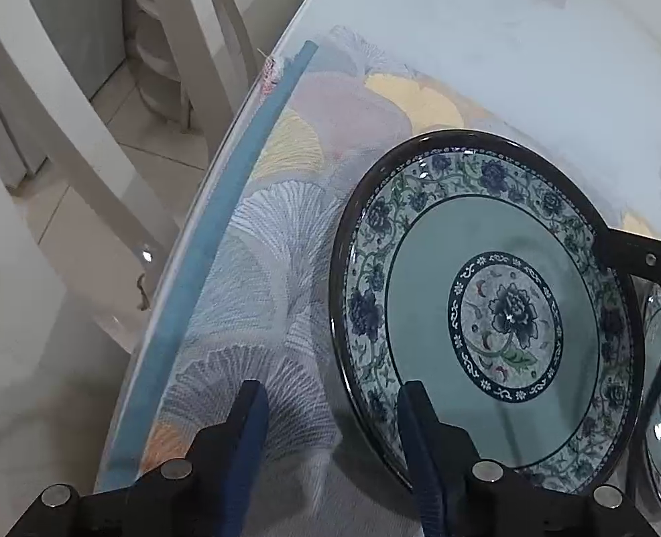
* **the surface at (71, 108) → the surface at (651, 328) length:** 14 inches
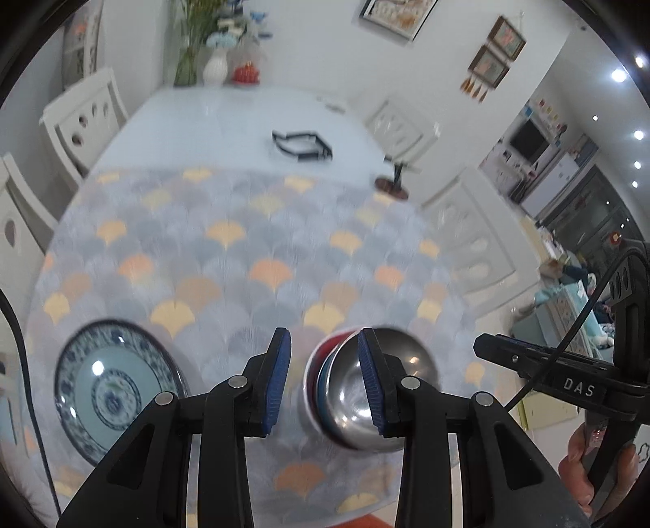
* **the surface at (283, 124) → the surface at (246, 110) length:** 5 inches
